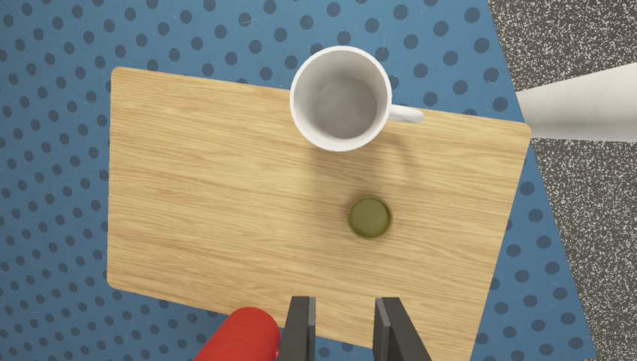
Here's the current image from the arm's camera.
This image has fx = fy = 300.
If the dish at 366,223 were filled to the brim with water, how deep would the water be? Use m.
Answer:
0.009 meters
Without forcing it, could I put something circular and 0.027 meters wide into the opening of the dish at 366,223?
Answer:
yes
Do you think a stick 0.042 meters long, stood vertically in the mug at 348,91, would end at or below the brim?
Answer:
yes
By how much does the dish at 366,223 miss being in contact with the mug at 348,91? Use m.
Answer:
0.061 meters
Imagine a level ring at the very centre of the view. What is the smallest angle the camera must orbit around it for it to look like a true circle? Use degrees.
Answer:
12 degrees
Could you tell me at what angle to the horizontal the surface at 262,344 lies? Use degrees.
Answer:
87 degrees
